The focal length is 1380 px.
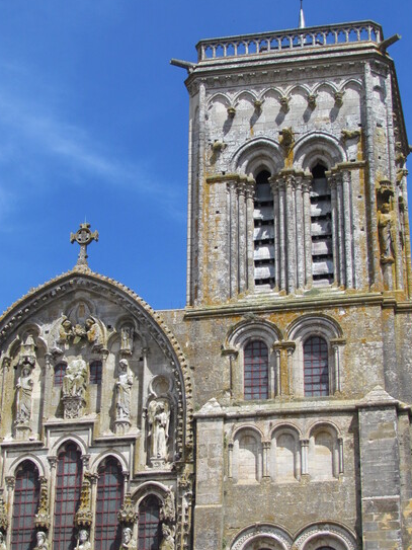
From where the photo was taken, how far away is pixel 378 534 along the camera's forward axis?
31.1m

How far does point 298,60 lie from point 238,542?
13712 millimetres

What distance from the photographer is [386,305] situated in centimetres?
3456

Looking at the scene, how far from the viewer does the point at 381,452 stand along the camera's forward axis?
32105 millimetres

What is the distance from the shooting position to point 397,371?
3366 cm

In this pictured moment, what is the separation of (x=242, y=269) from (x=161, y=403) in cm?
422

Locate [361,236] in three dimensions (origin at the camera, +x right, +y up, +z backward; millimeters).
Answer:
(4024, 993, -35723)

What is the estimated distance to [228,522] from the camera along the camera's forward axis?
106 feet

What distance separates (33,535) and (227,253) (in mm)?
8744

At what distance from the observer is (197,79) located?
127 feet

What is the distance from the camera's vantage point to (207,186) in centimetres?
3727

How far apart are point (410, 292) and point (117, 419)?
8.51m

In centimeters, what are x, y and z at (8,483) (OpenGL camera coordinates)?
(-494, -521, -3461)

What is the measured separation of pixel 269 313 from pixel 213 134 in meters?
5.89

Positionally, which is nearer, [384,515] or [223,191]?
[384,515]

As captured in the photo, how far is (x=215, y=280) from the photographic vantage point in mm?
35972

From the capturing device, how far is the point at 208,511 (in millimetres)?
32258

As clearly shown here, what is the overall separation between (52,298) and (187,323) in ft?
12.7

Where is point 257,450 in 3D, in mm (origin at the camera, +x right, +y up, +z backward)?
(1244, -4220, -33296)
